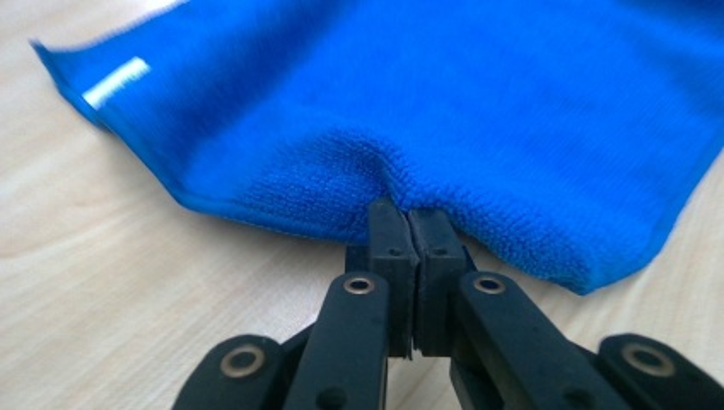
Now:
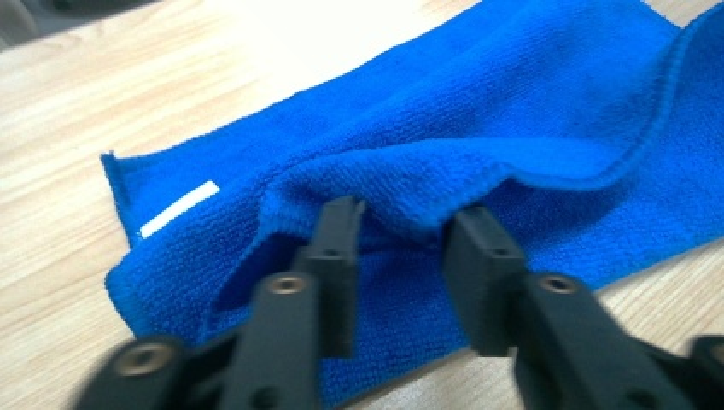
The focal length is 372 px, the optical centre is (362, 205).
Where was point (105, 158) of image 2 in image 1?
[33, 42]
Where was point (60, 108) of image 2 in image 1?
out of view
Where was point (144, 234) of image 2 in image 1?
[88, 99]
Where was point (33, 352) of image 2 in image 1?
[9, 188]
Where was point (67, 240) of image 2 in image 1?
[13, 116]
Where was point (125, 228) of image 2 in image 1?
[67, 99]
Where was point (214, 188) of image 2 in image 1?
[141, 63]
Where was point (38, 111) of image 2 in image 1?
out of view
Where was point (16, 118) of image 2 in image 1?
out of view
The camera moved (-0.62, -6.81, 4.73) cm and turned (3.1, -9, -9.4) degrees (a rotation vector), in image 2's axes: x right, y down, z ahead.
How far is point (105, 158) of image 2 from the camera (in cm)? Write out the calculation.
Same point in image 1: (33, 42)
Lens distortion: small
Corrected for the turn = (33, 42) rotated by (-3.1, 9, 9.4) degrees = (155, 41)
Disparity in y = 41 − 158 = -117 px
Pixels from centre = 41 − 205 = -164 px
Depth = (focal length × move down − pixels from centre × move ahead) / disparity = (372 × (-6.81) − (-164) × 4.73) / (-117) = (-2533.32 − (-775.72)) / (-117) = -1757.6 / (-117) = 15.0 cm
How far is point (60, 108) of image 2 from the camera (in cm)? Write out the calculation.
Same point in image 1: out of view, so can't triangulate
Depth ≈ 19.4 cm
